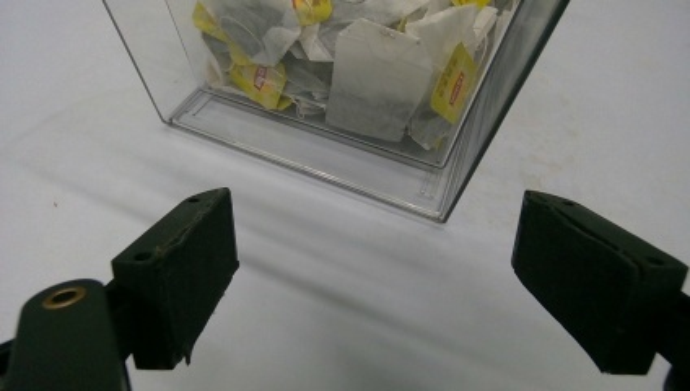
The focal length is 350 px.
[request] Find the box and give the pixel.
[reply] (326, 98)
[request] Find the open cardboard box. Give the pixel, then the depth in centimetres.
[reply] I don't see the open cardboard box anywhere in the frame.
